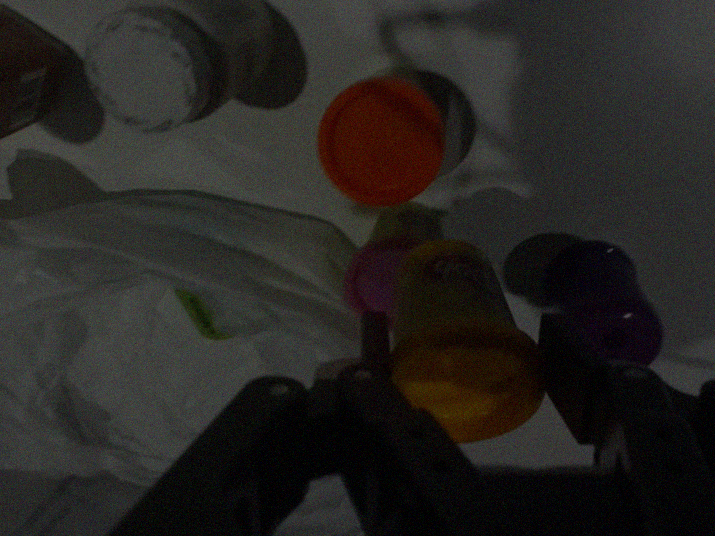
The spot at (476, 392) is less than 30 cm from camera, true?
yes
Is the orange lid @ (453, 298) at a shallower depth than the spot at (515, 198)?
yes
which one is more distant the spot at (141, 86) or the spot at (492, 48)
the spot at (492, 48)
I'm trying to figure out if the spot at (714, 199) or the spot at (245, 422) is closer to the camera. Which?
the spot at (245, 422)
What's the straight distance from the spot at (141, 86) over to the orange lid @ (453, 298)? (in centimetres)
12.9 cm
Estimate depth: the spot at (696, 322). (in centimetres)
30.0 cm
